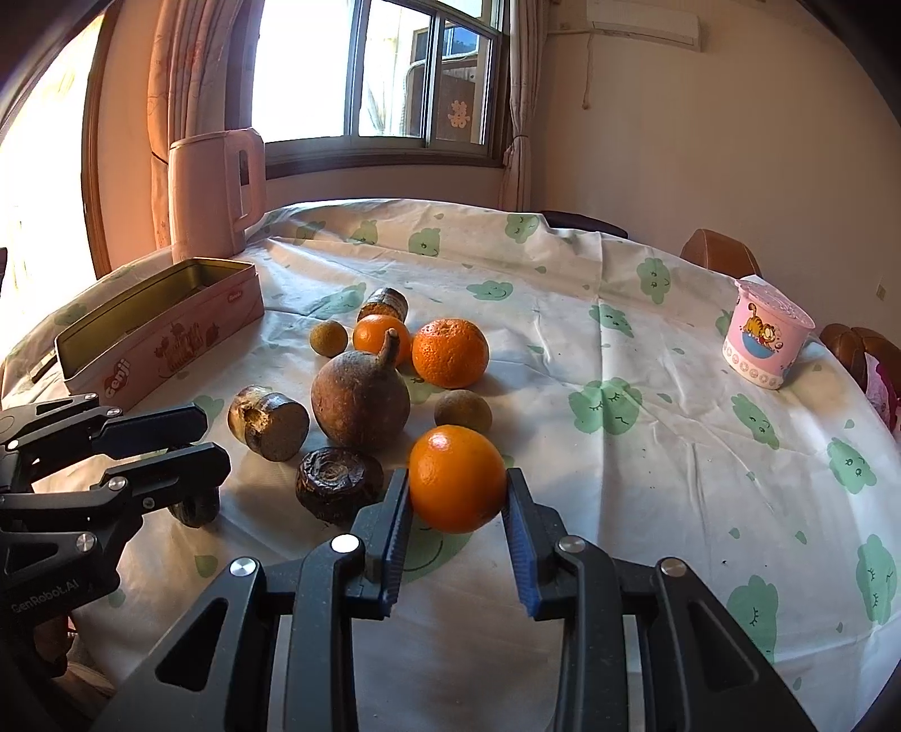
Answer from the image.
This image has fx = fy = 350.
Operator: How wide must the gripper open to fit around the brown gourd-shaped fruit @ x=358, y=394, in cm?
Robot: around 4.4 centimetres
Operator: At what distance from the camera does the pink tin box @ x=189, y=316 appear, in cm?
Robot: around 20.4 centimetres
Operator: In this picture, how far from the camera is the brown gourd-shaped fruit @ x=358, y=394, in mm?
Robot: around 144 millimetres
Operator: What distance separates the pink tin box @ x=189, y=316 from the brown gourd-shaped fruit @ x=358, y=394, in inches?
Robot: around 7.2 inches
